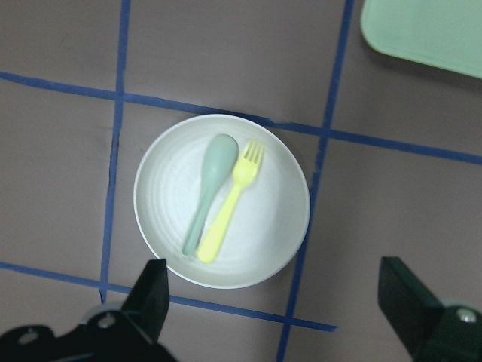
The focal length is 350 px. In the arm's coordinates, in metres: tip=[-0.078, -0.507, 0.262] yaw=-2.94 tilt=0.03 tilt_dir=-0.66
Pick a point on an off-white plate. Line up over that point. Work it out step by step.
Off-white plate: pixel (268, 225)
Going straight down, the gripper lands at: (267, 173)
Gap right in the image ~ 0.001 m
Gap up in the image ~ -0.065 m
Image right, in the arm's axes = (cos(yaw), sin(yaw)) = (cos(-2.94), sin(-2.94)) = (-0.980, -0.200)
Image up, in the arm's axes = (-sin(yaw), cos(yaw)) = (0.200, -0.980)
Move = gap right * image right + gap up * image up = 0.001 * (-0.980, -0.200) + (-0.065) * (0.200, -0.980) = (-0.014, 0.064) m
New position = tip + move = (-0.078, -0.507) + (-0.014, 0.064) = (-0.092, -0.443) m
Distance to move = sqrt((-0.014)**2 + 0.064**2) = 0.066 m
Lined up to begin with (within 0.02 m)? 0.066 >= 0.02, so no
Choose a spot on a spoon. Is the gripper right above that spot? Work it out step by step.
Spoon: pixel (221, 152)
Going straight down, the gripper lands at: (267, 173)
Gap right in the image ~ -0.050 m
Gap up in the image ~ 0.026 m
Image right, in the arm's axes = (cos(yaw), sin(yaw)) = (cos(-2.94), sin(-2.94)) = (-0.980, -0.200)
Image up, in the arm's axes = (-sin(yaw), cos(yaw)) = (0.200, -0.980)
Move = gap right * image right + gap up * image up = -0.050 * (-0.980, -0.200) + 0.026 * (0.200, -0.980) = (0.054, -0.015) m
New position = tip + move = (-0.078, -0.507) + (0.054, -0.015) = (-0.024, -0.522) m
Distance to move = sqrt(0.054**2 + (-0.015)**2) = 0.056 m
Lined up (within 0.02 m)? 0.056 >= 0.02, so no
